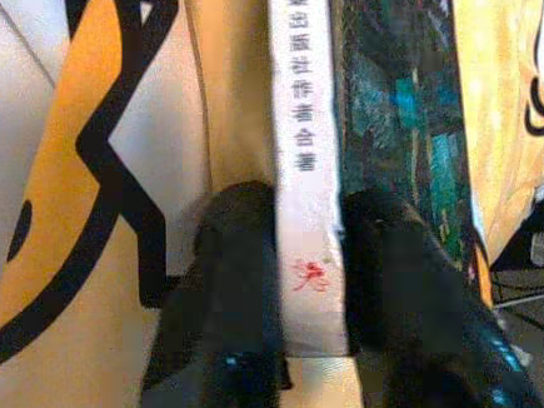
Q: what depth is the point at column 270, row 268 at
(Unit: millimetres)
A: roughly 70 millimetres
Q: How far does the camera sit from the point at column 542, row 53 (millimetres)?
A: roughly 318 millimetres
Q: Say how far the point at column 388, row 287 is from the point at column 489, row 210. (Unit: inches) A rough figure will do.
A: roughly 8 inches
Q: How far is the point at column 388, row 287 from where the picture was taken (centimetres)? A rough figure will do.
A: roughly 7 centimetres
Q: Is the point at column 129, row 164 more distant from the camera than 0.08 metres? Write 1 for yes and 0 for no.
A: 1
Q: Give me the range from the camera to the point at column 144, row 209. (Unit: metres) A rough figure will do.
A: roughly 0.10 metres
